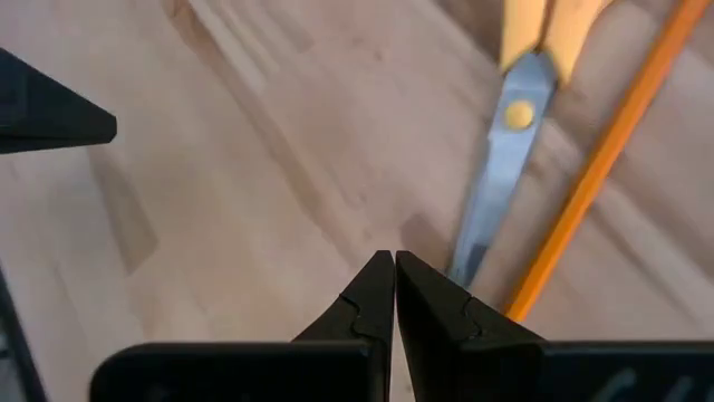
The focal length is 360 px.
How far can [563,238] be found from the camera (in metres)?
0.122

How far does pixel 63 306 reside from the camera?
0.217m

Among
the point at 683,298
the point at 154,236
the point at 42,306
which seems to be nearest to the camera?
the point at 683,298

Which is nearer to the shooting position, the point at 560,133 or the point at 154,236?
the point at 560,133

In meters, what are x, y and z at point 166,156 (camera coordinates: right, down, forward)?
(-0.105, -0.025, 0.193)

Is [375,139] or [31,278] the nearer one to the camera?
[375,139]

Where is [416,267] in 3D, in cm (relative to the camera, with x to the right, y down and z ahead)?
(1.3, 1.6, 9.2)

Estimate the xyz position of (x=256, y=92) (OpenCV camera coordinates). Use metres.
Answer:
(-0.052, -0.053, 0.174)

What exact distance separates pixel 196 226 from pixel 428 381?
15.0cm

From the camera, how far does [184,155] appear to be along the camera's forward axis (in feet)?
0.618

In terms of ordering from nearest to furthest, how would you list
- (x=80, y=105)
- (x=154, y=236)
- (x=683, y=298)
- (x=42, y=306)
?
(x=683, y=298)
(x=80, y=105)
(x=154, y=236)
(x=42, y=306)

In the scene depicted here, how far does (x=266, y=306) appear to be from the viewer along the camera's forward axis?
0.165 m

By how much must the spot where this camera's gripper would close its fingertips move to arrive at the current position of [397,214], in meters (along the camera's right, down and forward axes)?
(0.003, -0.014, 0.036)

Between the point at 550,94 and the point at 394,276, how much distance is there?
0.090m

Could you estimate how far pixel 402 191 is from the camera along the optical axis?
5.73 inches

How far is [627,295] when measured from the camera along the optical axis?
0.116m

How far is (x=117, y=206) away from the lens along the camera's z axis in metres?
0.205

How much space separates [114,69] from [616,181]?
0.259m

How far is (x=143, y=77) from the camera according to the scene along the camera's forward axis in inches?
8.00

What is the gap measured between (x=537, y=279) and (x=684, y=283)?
0.137ft

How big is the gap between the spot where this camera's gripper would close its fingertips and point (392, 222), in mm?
39

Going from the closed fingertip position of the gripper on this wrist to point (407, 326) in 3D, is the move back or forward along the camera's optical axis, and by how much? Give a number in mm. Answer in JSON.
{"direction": "back", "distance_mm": 22}

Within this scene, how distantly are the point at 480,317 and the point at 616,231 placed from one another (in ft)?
0.270

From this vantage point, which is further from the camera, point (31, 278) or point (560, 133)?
point (31, 278)

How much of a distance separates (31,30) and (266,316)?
0.260m

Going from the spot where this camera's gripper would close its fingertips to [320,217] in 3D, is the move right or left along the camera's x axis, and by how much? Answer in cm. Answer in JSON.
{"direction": "left", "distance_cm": 2.9}

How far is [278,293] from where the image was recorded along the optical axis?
16.4cm
